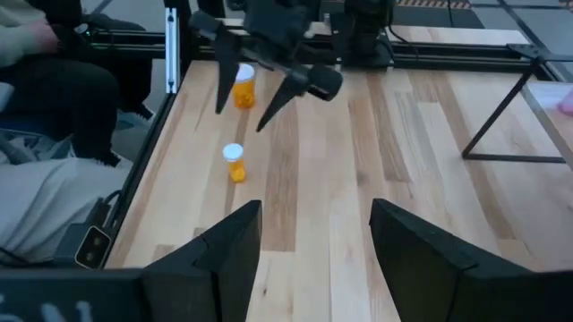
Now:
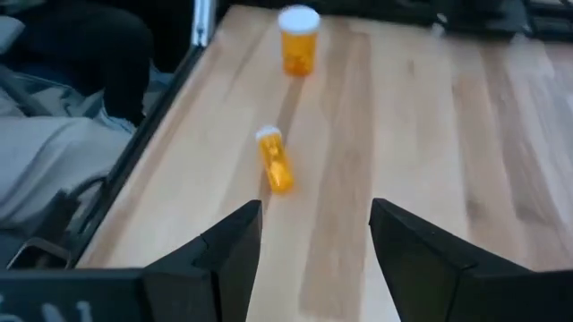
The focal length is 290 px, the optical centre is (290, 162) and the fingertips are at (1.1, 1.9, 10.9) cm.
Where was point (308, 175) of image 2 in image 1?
[258, 169]
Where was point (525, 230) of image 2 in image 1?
[390, 186]
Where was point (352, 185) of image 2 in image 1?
[286, 173]
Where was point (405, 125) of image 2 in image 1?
[318, 133]
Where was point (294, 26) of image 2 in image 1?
[241, 77]
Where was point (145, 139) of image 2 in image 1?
[144, 161]
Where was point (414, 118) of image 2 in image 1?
[324, 128]
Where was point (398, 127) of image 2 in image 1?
[314, 134]
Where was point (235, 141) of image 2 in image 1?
[207, 156]
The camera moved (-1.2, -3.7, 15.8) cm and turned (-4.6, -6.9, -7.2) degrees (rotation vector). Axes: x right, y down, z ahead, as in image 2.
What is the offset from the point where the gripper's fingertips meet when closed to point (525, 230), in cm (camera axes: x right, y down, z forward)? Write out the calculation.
In image 1: (390, 186)
Lens distortion: small
With the camera's turn undone = (390, 186) rotated by (4.6, 6.9, 7.2) degrees = (428, 178)
Parallax in x = 428 - 525 = -97 px
Pixels from centre = 428 - 290 = 138 px
Depth = (focal length × move right - pixels from centre × move ahead) / parallax = (290 × (-1.2) - 138 × 15.8) / (-97) = (-348 - 2180.4) / (-97) = -2528.4 / (-97) = 26.1 cm
Right of the camera ≈ 21.4 cm
Down from the camera ≈ 6.2 cm
From the fingertips = (right, down, depth) - fingertips = (21.4, 6.2, 26.1) - (1.1, 1.9, 10.9) = (20.3, 4.3, 15.2) cm
Between the fingers? no
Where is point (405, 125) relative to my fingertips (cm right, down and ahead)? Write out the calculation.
In image 1: (318, 133)
Lens distortion: small
With the camera's turn undone = (318, 133) rotated by (4.6, 6.9, 7.2) degrees = (359, 115)
Parallax in x = 359 - 405 = -46 px
Pixels from centre = 359 - 290 = 69 px
Depth = (focal length × move right - pixels from centre × move ahead) / parallax = (290 × (-1.2) - 69 × 15.8) / (-46) = (-348 - 1090.2) / (-46) = -1438.2 / (-46) = 31.3 cm
Right of the camera = (x - centre x) × depth / focal length = (405 - 290) × 31.3 / 290 = 12.4 cm
Down from the camera = (y - centre y) × depth / focal length = (125 - 162) × 31.3 / 290 = -4.0 cm
From the fingertips = (right, down, depth) - fingertips = (12.4, -4.0, 31.3) - (1.1, 1.9, 10.9) = (11.3, -5.9, 20.4) cm
Between the fingers? no
